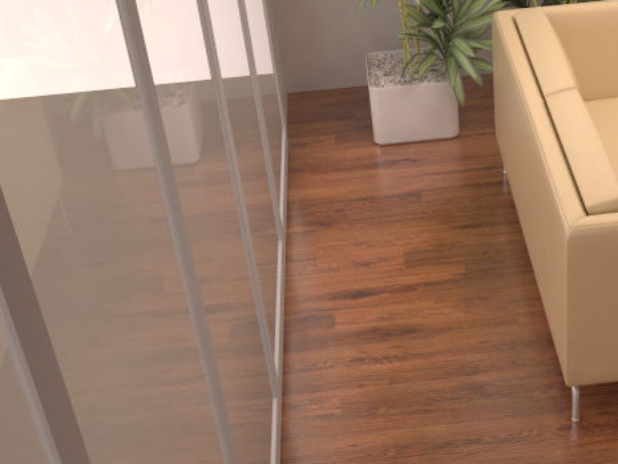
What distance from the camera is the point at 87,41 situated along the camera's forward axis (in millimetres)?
1956

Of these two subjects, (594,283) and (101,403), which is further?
(594,283)

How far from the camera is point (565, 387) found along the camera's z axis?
412cm

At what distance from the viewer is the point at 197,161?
9.70 feet

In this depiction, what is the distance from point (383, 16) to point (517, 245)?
181 centimetres

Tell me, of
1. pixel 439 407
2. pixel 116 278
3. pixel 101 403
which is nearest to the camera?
pixel 101 403

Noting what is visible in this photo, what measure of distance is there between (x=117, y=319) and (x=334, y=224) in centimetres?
336

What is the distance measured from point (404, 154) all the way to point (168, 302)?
346cm

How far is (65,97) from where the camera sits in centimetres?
178

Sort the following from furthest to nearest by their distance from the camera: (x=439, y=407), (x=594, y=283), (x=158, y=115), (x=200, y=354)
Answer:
(x=439, y=407) → (x=594, y=283) → (x=200, y=354) → (x=158, y=115)

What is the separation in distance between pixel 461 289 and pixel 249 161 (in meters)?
1.12

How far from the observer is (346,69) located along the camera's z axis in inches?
251

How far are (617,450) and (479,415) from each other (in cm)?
50

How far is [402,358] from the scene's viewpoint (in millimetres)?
4387

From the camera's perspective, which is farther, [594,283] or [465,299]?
[465,299]

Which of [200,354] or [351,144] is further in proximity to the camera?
[351,144]

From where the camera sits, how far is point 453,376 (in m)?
4.25

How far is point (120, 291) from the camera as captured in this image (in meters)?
1.98

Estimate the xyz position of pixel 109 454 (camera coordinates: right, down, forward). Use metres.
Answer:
(-0.30, 0.33, 1.78)

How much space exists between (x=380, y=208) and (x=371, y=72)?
0.87 m

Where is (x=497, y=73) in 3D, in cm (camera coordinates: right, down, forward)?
(81, -68, 503)

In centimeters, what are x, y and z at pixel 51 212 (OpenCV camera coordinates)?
(-34, -3, 163)

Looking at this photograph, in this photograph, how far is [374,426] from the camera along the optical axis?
13.4 feet
